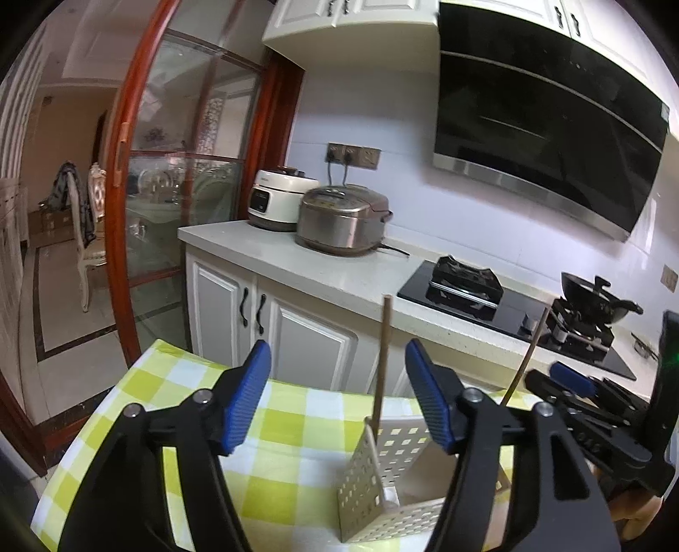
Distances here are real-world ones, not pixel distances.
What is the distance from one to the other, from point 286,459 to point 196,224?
110.2 cm

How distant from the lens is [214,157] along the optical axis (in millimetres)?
1009

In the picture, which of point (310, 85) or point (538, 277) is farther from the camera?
point (310, 85)

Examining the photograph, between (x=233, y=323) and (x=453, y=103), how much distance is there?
1.034 m

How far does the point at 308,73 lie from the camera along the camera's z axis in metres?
1.055

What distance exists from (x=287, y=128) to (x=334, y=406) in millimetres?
1264

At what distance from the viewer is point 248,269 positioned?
27.99 inches

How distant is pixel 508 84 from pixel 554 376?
838 millimetres

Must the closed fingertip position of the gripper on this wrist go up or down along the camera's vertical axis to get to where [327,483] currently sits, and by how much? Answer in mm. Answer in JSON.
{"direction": "down", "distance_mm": 206}

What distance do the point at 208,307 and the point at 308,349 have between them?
0.436 metres

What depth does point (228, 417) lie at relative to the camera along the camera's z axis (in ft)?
0.230

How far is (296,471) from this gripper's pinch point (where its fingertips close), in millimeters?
234

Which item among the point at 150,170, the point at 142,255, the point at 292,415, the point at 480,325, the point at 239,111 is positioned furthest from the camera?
the point at 239,111

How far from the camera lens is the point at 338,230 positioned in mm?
774

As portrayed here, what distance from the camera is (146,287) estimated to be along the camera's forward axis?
0.886m

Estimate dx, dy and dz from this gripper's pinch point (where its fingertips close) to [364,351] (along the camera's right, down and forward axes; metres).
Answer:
(0.063, 0.137, 0.477)

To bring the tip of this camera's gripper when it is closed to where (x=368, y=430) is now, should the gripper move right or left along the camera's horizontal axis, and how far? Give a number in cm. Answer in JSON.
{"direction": "right", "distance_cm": 2.3}

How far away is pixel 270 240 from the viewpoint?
0.850m

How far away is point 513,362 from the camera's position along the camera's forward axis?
0.426 meters

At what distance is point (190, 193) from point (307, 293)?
773mm

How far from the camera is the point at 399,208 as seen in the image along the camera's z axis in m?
1.051

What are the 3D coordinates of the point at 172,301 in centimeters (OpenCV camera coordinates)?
(-77.9, 10.2, 105.2)

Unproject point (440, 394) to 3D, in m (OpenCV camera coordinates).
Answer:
(0.036, 0.040, 0.081)

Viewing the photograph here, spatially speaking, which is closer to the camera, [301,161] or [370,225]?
[370,225]

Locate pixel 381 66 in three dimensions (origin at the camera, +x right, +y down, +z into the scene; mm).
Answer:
(192, -950, 868)

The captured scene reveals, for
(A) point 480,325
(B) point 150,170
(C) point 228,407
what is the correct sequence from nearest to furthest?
(C) point 228,407, (A) point 480,325, (B) point 150,170

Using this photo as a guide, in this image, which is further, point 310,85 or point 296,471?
point 310,85
